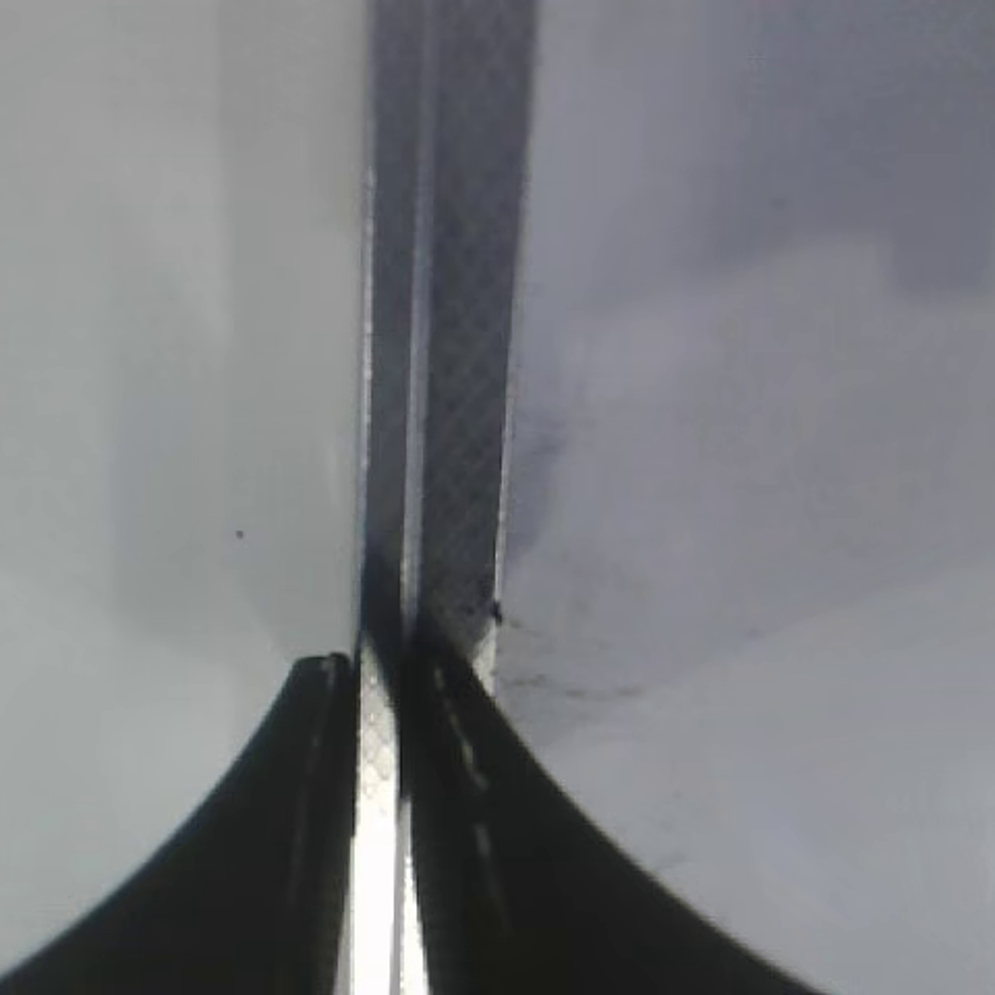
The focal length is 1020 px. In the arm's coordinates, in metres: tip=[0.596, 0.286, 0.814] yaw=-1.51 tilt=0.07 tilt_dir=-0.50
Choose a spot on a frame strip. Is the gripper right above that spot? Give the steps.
Frame strip: at (378, 672)
Spot straight below the gripper: (385, 714)
Gap right in the image ≈ -0.002 m
Gap up in the image ≈ 0.005 m
Image right, in the arm's axes = (cos(yaw), sin(yaw)) = (cos(-1.51), sin(-1.51)) = (0.061, -0.998)
Image up, in the arm's axes = (-sin(yaw), cos(yaw)) = (0.998, 0.061)
Move = gap right * image right + gap up * image up = -0.002 * (0.061, -0.998) + 0.005 * (0.998, 0.061) = (0.005, 0.002) m
Goal = tip + move = (0.596, 0.286) + (0.005, 0.002) = (0.601, 0.288) m
Length of the move = sqrt(0.005^2 + 0.002^2) = 0.005 m
Lined up (within 0.02 m)? 0.005 < 0.02, so yes
